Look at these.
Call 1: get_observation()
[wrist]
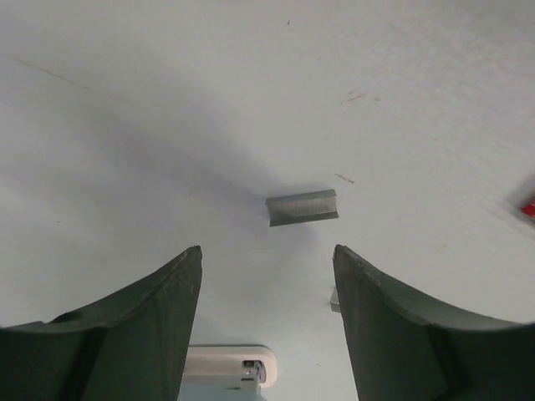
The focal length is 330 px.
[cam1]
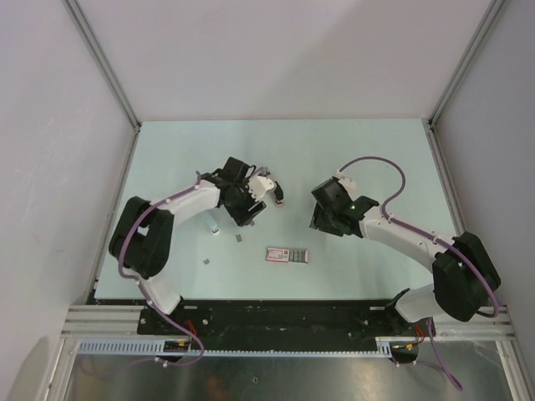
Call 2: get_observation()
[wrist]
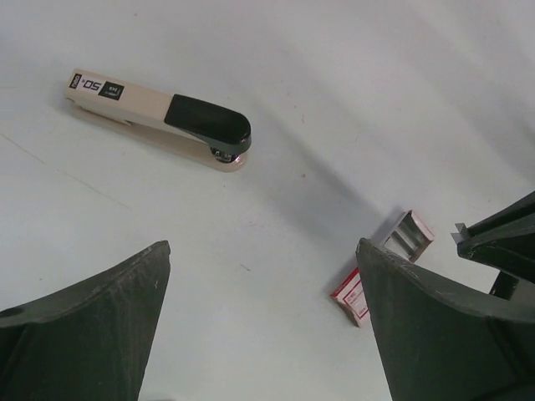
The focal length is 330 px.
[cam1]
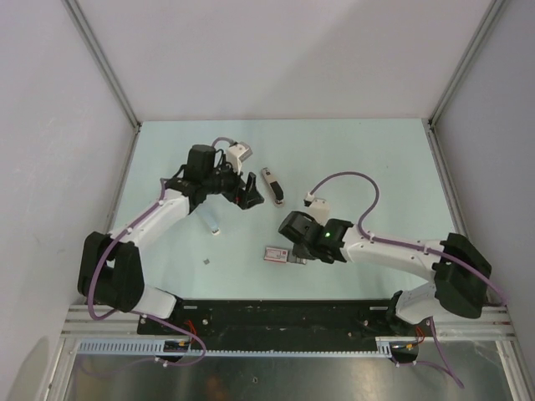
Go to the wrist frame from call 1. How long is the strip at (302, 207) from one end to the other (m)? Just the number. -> 0.036
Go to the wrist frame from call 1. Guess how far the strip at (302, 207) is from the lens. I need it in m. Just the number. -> 0.174
